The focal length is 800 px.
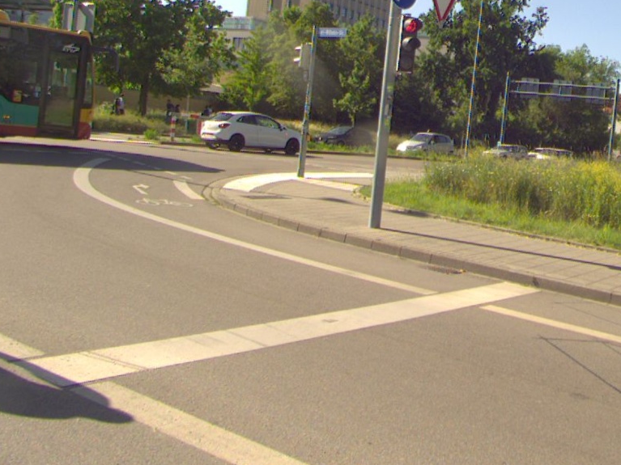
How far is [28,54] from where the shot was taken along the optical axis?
66.1 ft

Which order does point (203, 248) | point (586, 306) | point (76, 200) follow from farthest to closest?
point (76, 200) → point (203, 248) → point (586, 306)

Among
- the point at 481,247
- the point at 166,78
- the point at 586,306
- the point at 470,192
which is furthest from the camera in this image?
the point at 166,78

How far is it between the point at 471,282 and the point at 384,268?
3.52ft

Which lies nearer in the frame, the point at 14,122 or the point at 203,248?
the point at 203,248

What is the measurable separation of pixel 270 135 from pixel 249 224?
1797 centimetres

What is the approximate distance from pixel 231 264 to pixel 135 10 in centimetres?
4651

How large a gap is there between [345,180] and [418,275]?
10451 millimetres

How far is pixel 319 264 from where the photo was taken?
951 centimetres

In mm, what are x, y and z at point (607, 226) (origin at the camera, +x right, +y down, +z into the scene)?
(4747, -49, 12274)

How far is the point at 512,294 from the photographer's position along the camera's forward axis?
881cm

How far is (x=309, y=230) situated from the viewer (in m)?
12.1

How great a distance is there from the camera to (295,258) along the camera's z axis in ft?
32.4

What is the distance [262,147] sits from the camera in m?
30.2

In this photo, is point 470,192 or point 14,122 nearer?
point 470,192

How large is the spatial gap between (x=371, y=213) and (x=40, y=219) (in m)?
5.57

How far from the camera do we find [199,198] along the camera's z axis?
15.1m

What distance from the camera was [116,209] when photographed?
12.7m

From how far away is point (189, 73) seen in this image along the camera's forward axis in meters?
47.5

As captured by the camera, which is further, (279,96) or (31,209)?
(279,96)

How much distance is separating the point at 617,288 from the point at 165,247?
5278mm

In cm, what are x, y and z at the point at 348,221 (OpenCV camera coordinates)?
(63, -17, 1290)

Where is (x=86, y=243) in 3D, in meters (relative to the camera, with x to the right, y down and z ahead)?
(-2.39, 0.09, 9.47)
